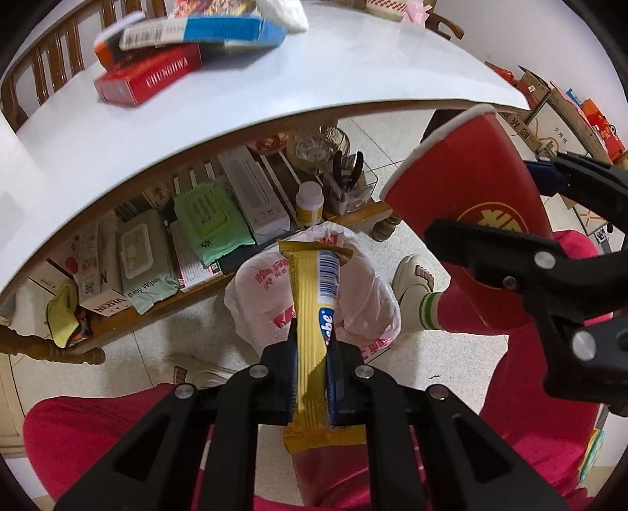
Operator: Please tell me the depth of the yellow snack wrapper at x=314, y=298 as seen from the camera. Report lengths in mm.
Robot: 103 mm.
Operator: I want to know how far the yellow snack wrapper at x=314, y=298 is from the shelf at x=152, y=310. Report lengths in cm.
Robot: 40.7 cm.
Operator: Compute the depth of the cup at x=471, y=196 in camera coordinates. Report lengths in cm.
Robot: 6.8 cm.
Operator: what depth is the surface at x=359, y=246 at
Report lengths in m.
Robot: 0.393 m.
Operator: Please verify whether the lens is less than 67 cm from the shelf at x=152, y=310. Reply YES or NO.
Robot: YES.
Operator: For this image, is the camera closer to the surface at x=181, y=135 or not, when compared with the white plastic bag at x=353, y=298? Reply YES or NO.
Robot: YES.
